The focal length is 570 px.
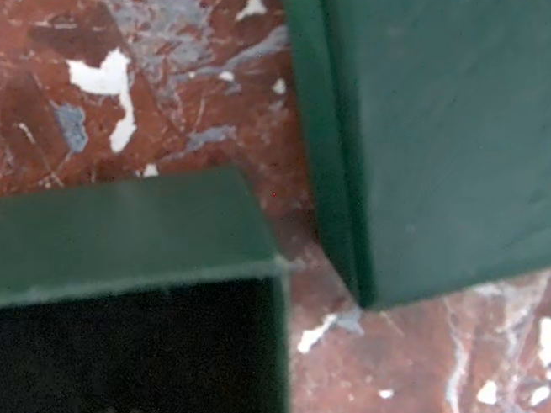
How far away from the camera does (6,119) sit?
9.3 cm

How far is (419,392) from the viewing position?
13.3cm

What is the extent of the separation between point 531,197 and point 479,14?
0.026 m

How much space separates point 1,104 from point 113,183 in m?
0.024

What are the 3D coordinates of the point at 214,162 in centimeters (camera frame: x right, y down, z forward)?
(-1.2, -0.8, 10.5)

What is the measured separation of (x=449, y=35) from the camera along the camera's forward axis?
8.3 cm

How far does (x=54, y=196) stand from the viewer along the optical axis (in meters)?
0.096

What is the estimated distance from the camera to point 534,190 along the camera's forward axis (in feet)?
0.310

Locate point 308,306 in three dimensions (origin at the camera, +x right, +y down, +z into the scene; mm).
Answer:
(5, 17, 121)

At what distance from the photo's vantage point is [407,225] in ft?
0.305

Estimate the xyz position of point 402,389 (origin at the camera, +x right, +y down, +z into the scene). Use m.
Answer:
(0.023, 0.033, 0.132)

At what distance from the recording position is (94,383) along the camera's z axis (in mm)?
108

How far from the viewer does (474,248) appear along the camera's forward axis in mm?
96

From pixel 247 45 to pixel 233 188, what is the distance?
2.3cm

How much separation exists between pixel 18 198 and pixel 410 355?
0.270ft

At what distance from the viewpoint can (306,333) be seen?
4.83 inches
